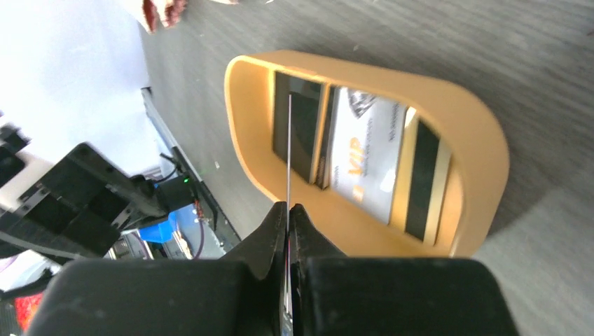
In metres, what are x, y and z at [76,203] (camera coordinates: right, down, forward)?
(-0.231, 0.034, 0.320)

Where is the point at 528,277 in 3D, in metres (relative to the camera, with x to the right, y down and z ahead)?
(0.108, 0.049, 0.138)

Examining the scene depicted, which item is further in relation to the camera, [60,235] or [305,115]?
[60,235]

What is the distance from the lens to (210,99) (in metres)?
0.390

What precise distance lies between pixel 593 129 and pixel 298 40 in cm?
16.7

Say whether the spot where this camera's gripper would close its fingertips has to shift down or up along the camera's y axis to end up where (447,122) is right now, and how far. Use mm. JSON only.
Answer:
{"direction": "up", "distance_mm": 36}

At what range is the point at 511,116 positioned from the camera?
0.121 metres

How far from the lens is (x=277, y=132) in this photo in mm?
253

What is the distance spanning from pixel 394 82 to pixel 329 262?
0.116m

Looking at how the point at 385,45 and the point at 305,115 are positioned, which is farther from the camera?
the point at 305,115

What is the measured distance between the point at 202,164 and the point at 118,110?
363mm

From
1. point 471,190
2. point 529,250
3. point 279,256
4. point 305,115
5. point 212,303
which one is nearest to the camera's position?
point 212,303

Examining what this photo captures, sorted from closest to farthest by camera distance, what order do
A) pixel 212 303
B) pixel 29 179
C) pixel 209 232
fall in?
pixel 212 303 → pixel 29 179 → pixel 209 232

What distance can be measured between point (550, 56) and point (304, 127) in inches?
5.53

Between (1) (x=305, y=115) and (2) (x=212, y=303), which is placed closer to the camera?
(2) (x=212, y=303)

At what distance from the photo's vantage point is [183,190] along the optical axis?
0.590 metres

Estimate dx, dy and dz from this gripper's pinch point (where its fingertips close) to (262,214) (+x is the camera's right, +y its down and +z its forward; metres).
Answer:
(-0.036, 0.036, 0.233)

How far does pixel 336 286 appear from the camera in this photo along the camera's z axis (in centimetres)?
3.2

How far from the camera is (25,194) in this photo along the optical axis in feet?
0.963

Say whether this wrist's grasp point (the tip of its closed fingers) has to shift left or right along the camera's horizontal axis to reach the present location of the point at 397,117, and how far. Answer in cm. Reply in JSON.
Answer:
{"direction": "right", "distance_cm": 5.7}

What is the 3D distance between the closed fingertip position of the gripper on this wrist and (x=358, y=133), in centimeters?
6.8

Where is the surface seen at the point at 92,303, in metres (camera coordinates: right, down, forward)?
(-0.020, 0.013, 0.031)

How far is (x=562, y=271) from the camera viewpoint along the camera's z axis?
0.412 ft

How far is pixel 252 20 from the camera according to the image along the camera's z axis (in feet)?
0.818

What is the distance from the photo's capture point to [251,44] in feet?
0.866

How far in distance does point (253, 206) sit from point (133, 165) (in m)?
0.627

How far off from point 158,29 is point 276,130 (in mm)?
351
